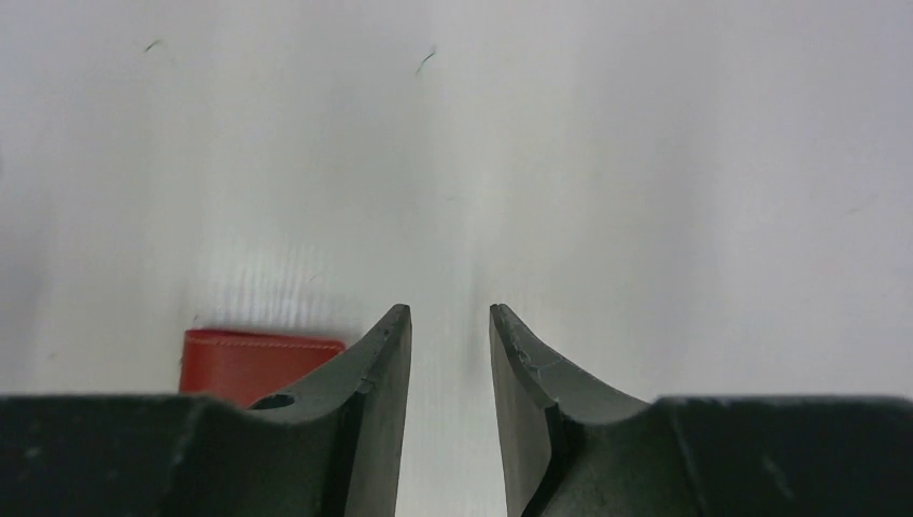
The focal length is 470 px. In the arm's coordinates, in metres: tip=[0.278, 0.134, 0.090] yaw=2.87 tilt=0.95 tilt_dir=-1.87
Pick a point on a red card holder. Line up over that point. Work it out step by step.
Red card holder: pixel (239, 365)
Where the gripper would land: (444, 304)
Error right in the image ≈ -0.094 m
Error up in the image ≈ -0.027 m
Image right, in the arm's axes = (cos(yaw), sin(yaw)) = (cos(2.87), sin(2.87)) = (-0.963, 0.268)
Image up, in the arm's axes = (-sin(yaw), cos(yaw)) = (-0.268, -0.963)
Move = error right × image right + error up × image up = -0.094 × (-0.963, 0.268) + (-0.027) × (-0.268, -0.963) = (0.098, 0.001) m
New position = tip + move = (0.278, 0.134) + (0.098, 0.001) = (0.376, 0.135) m
Distance to move = √(0.098² + 0.001²) = 0.098 m
Already lined up (within 0.02 m)? 0.098 ≥ 0.02, so no
